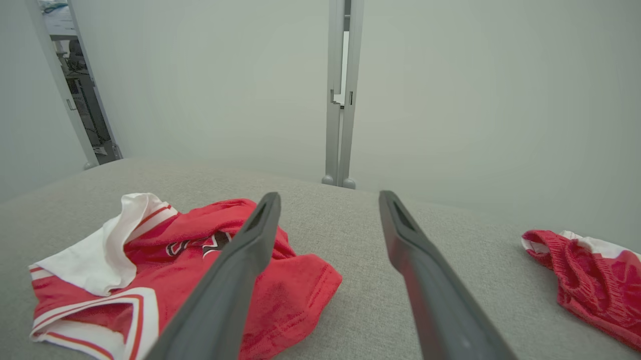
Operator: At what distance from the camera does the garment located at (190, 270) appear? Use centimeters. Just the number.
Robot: 20.9
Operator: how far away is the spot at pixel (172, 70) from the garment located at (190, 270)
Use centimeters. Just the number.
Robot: 83.7
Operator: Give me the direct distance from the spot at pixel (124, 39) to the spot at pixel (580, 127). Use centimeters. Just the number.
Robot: 134.0
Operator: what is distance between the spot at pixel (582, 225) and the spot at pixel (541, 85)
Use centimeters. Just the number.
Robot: 39.3
